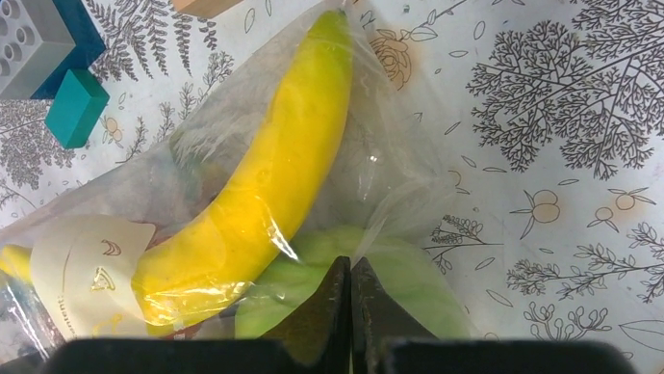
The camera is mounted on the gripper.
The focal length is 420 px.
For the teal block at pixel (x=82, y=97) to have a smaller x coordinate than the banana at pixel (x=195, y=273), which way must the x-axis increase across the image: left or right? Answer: right
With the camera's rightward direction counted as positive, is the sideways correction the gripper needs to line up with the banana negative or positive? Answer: negative
